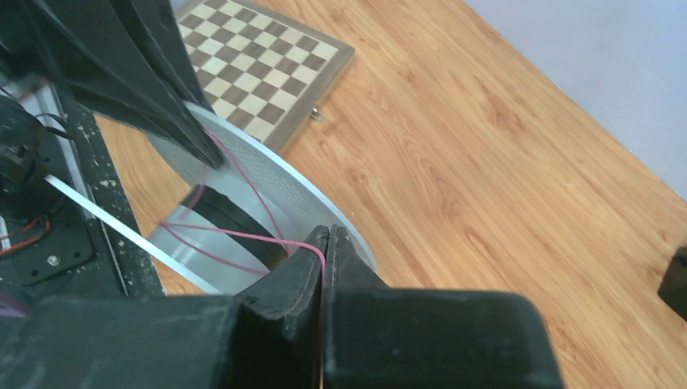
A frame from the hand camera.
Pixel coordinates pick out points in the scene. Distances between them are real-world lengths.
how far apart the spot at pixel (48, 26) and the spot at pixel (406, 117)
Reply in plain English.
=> Just about 47.1 centimeters.
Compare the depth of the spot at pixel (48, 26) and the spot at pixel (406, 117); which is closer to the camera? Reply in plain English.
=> The spot at pixel (48, 26) is closest.
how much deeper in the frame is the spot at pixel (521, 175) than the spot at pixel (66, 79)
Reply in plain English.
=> Depth difference is 36.0 centimeters.
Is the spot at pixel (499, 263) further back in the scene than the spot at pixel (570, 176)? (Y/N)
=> N
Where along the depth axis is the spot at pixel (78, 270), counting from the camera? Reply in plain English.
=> I'd say 37.8 centimeters.
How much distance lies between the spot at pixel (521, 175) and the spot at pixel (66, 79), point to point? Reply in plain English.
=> About 53.6 centimeters.
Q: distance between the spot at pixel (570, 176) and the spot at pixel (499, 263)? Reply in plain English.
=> They're about 20.7 centimeters apart.
